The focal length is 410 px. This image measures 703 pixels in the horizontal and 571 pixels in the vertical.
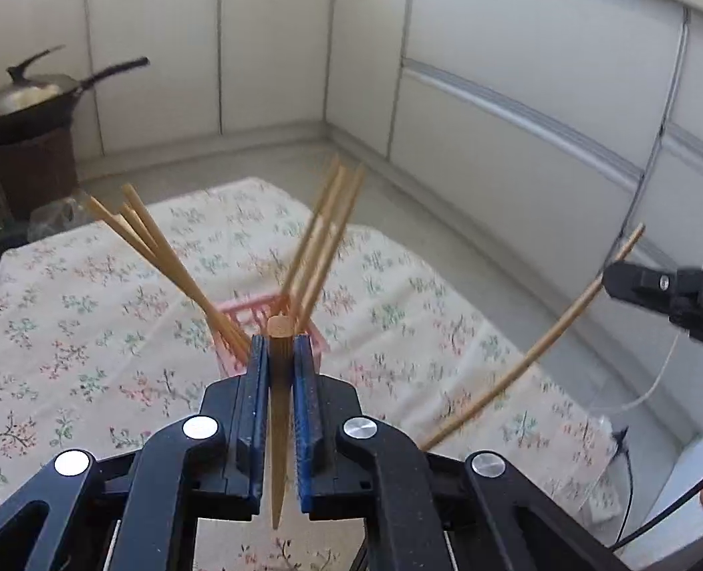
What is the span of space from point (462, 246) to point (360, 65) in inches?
25.74

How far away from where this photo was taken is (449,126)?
3.239 feet

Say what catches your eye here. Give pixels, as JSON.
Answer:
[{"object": "pink lattice holder", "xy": [257, 309]}, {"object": "wooden chopstick", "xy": [278, 412]}]

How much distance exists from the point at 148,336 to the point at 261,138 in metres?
1.15

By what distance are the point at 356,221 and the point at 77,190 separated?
763 millimetres

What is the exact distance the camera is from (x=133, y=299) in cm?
42.8

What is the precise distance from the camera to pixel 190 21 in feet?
3.17

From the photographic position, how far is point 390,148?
1218 millimetres

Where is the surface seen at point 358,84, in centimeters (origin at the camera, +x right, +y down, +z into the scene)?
(4.0, -64.7, 123.1)

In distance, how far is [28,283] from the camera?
0.41m

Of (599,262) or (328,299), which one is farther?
(599,262)

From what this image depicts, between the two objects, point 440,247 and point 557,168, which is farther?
point 440,247

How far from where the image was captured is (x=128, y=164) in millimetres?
1153

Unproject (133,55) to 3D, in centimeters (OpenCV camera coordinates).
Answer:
(-61.1, -66.4, 93.5)

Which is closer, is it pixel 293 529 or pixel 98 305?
pixel 293 529

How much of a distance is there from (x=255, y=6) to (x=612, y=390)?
1.43m

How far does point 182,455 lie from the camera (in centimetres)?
6.7

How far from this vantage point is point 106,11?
79.8 centimetres
